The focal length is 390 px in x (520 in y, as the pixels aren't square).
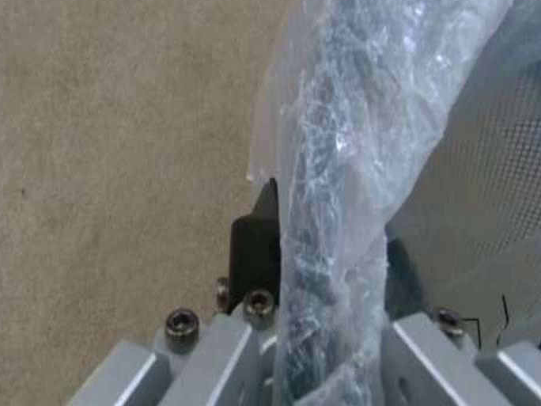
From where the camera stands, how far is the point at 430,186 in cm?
25.9

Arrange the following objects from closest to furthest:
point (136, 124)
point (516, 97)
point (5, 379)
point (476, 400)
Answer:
point (476, 400) → point (516, 97) → point (5, 379) → point (136, 124)

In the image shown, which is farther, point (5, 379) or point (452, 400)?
point (5, 379)

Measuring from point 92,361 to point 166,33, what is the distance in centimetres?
32.9

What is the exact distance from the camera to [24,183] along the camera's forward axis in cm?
43.0

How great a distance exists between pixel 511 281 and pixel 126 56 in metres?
0.463

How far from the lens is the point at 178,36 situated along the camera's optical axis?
1.719 ft

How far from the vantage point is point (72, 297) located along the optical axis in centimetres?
39.5

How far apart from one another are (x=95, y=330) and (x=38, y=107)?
22.9 centimetres

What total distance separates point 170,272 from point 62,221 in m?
0.129

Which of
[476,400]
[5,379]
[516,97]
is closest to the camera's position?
[476,400]

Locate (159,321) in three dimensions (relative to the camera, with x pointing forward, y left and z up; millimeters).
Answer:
(403, 118, -95)

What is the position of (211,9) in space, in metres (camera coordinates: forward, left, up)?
(0.545, 0.083, 0.206)

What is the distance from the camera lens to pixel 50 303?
391 millimetres

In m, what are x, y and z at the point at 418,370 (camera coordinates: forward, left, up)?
(0.082, -0.031, -0.027)

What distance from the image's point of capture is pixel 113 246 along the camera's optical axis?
1.371 feet

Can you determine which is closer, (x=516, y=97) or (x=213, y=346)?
(x=213, y=346)

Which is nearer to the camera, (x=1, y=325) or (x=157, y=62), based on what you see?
(x=1, y=325)

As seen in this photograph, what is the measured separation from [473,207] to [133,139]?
36.8 cm

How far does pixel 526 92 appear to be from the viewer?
0.206 m

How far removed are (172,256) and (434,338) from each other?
369 millimetres

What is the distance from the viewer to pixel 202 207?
0.449 m

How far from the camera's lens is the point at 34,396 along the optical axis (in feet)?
1.195
